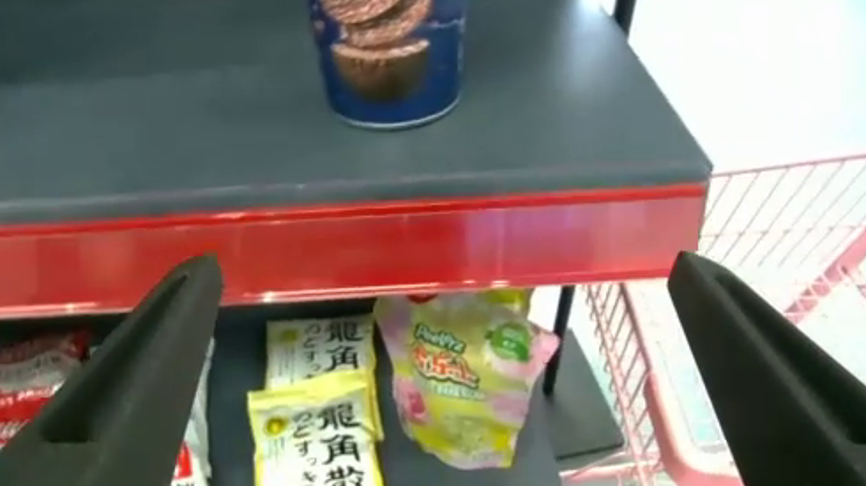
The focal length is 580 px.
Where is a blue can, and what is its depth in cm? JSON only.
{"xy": [387, 16], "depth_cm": 23.4}
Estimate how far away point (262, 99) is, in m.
0.314
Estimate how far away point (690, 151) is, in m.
0.253
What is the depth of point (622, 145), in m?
0.258
